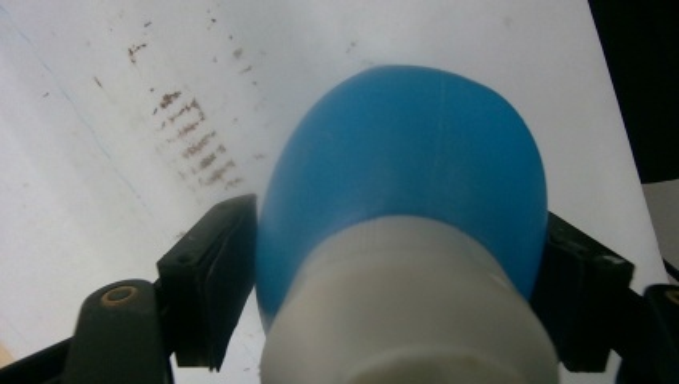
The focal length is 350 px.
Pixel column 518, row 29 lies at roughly 7.5 inches from the camera.
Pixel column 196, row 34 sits 8.1 inches from the camera.
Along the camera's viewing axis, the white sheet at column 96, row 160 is 9.4 inches out.
